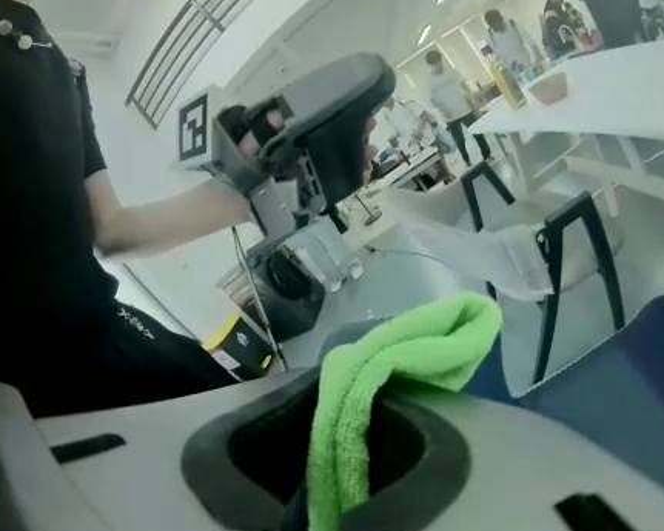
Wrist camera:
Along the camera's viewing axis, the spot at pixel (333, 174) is 7.9 inches out.
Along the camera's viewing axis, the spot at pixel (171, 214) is 8.7 inches out.
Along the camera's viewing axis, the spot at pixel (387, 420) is 2.9 inches out.
